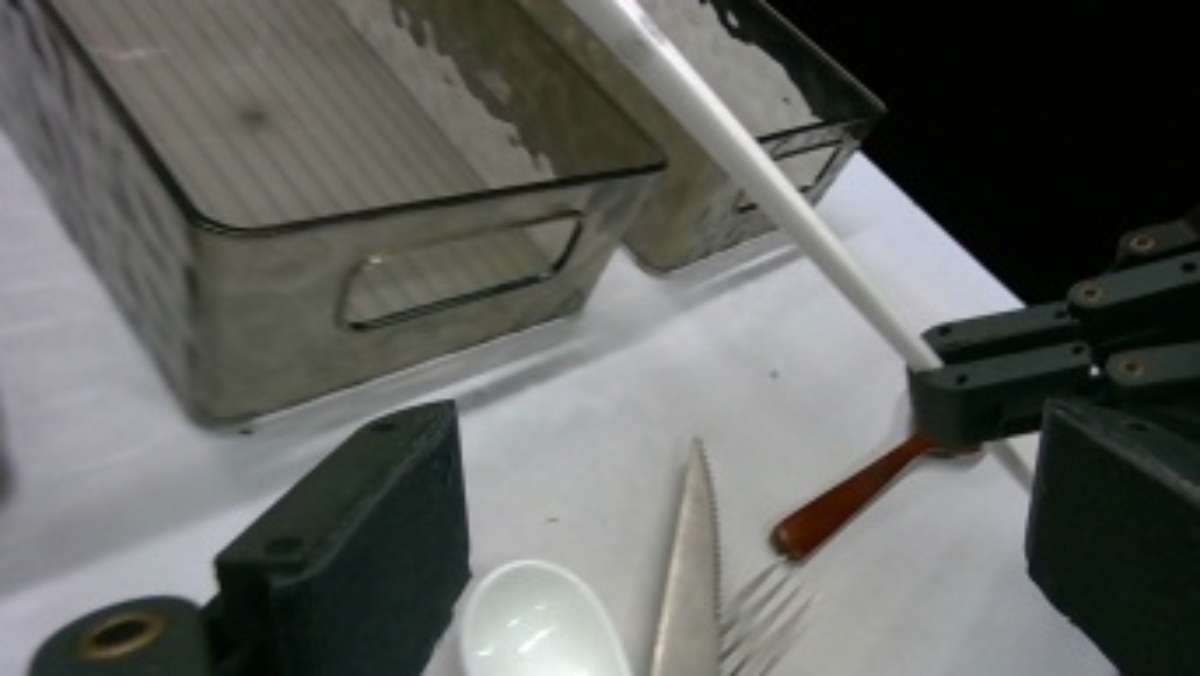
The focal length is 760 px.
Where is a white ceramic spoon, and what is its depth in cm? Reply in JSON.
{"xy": [547, 674], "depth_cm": 20.1}
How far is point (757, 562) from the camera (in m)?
0.274
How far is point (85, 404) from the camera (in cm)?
20.1
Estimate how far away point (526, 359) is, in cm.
28.3
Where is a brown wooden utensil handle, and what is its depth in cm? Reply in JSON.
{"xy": [806, 530], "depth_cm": 28.4}
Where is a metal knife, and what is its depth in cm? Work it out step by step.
Location: (687, 642)
Opposite edges: (661, 601), (720, 611)
Span in pixels = √((720 − 661)² + (611 − 601)²) = 60 px
Actual span ≈ 1.9 cm
Distance = focal length × actual span / span in pixels = 760 × 1.9 / 60 = 24.1 cm
